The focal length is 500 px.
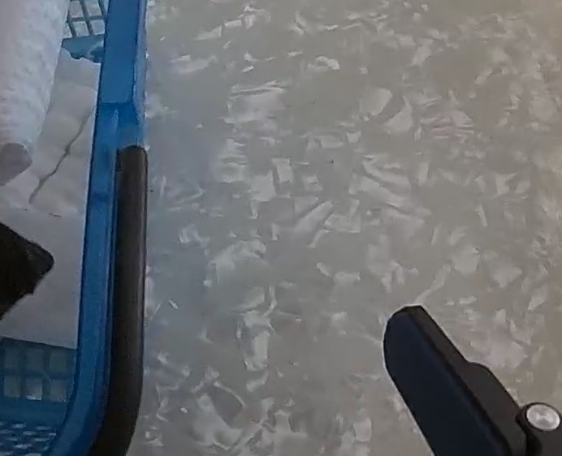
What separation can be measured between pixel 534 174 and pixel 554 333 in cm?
9.7

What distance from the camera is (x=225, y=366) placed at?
22.9 cm

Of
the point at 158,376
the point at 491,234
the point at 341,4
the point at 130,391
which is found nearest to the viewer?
the point at 130,391

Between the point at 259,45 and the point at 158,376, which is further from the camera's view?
the point at 259,45

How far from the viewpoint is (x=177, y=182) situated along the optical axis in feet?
0.856

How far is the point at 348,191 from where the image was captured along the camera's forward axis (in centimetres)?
26.8

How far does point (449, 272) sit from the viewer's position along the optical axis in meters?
0.256

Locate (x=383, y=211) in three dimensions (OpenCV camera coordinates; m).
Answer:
(0.056, -0.008, 0.266)

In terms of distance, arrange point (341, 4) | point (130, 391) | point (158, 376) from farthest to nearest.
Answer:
1. point (341, 4)
2. point (158, 376)
3. point (130, 391)

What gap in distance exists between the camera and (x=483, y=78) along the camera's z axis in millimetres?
309

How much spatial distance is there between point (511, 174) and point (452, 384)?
0.230m

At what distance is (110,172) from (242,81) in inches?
7.53

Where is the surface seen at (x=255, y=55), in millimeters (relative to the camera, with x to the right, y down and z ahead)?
(-14, -107, 297)

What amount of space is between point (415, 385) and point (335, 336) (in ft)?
0.449

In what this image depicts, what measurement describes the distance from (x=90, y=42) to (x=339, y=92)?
0.510ft

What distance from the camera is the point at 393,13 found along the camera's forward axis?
0.322 meters

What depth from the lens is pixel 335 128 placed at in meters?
0.282

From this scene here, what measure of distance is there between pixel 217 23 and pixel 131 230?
0.238 m

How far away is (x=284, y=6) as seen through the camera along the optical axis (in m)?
0.315

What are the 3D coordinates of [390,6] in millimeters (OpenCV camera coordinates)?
(83, -153, 324)

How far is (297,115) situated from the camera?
283mm

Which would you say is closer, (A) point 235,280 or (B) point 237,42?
(A) point 235,280

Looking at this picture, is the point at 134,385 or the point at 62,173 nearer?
the point at 134,385
